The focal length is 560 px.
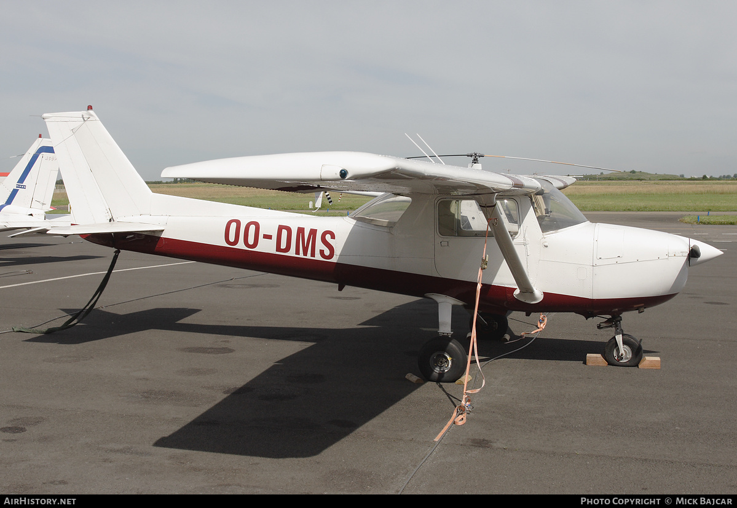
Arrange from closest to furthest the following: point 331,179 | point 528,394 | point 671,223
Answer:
1. point 331,179
2. point 528,394
3. point 671,223

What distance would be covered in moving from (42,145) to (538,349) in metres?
17.6

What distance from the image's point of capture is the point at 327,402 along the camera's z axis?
5667mm

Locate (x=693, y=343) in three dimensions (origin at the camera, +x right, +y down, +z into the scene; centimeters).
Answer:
(458, 126, 784)

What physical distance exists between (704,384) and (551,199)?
8.75 feet

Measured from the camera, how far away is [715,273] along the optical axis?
1449 centimetres

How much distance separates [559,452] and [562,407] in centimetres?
110

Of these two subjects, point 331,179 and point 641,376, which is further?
point 641,376

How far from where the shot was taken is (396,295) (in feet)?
39.0

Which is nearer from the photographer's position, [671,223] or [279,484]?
[279,484]

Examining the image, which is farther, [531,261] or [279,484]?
[531,261]

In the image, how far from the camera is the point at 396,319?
9.58 meters

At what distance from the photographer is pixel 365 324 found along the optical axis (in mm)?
9218

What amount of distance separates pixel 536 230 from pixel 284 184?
3504 mm

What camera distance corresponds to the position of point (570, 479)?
401cm

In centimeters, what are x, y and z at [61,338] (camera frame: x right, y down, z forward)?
(-454, 124, 823)

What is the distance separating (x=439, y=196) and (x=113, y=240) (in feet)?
15.4

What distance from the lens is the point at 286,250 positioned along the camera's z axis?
7348 millimetres

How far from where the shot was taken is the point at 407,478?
4.06 metres

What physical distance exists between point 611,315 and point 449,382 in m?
2.20

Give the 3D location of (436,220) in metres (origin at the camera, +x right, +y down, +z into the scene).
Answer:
(0.82, -0.40, 6.77)

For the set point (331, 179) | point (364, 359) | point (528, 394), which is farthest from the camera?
point (364, 359)

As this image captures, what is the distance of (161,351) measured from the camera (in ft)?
24.9
